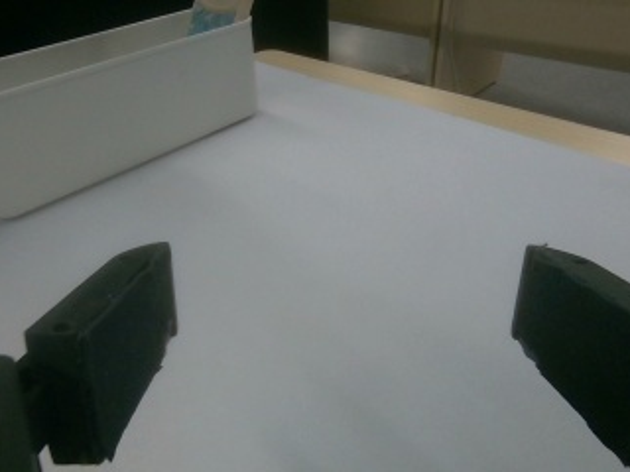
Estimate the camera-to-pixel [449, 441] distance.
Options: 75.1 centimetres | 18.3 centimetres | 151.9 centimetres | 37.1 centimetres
18.3 centimetres
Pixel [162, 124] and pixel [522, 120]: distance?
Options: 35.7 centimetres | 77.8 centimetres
35.7 centimetres
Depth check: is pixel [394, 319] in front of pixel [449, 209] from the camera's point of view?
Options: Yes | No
Yes
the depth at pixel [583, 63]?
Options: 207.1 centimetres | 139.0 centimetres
139.0 centimetres
